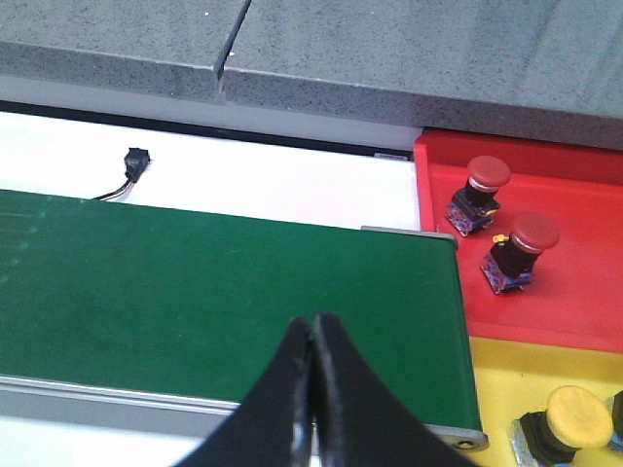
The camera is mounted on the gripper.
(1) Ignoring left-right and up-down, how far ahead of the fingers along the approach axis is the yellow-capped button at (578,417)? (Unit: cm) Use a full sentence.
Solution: The forward distance from the fingertips along the gripper's pointing direction to the yellow-capped button at (578,417) is 12.9 cm.
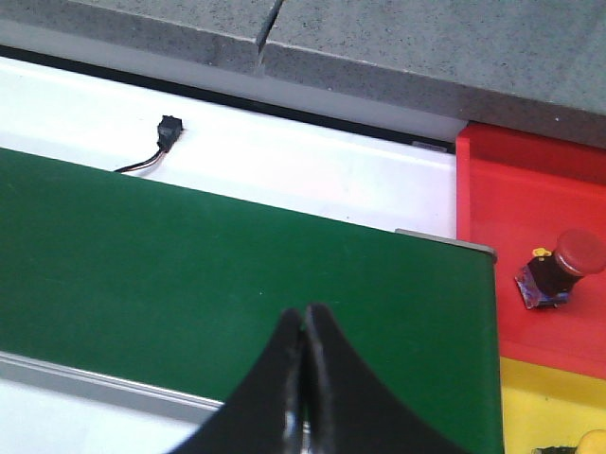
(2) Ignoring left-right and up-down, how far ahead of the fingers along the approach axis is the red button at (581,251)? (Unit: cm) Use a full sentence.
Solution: The forward distance from the fingertips along the gripper's pointing direction to the red button at (581,251) is 21.9 cm.
